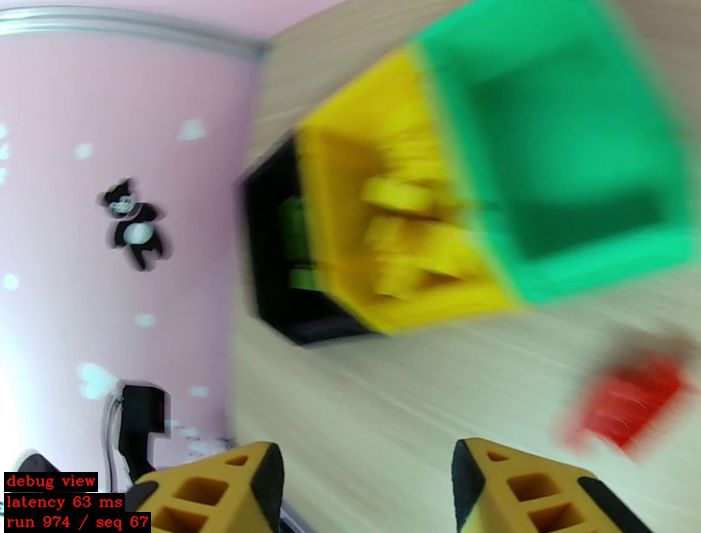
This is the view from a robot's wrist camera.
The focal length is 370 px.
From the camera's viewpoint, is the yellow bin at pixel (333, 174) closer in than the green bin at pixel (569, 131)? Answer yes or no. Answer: No
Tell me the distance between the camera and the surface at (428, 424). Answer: 29.8 cm
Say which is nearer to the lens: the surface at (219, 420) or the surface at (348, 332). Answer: The surface at (348, 332)
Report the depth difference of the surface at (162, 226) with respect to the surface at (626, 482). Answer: 32.8 cm
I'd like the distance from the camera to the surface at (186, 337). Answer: 56.6 cm
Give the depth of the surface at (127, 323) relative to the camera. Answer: 48.7 cm
